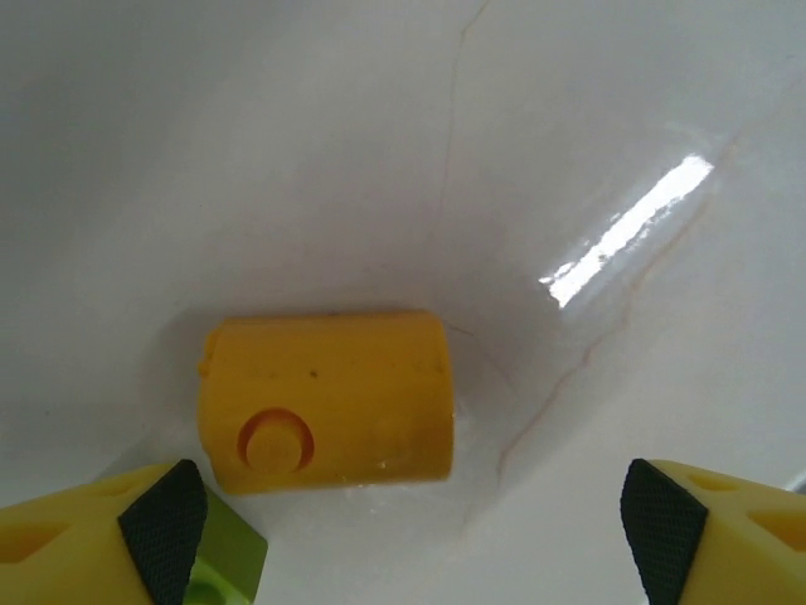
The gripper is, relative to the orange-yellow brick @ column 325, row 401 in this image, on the right.
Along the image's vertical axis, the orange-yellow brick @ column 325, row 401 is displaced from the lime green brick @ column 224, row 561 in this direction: up.
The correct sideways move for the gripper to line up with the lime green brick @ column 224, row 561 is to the left.
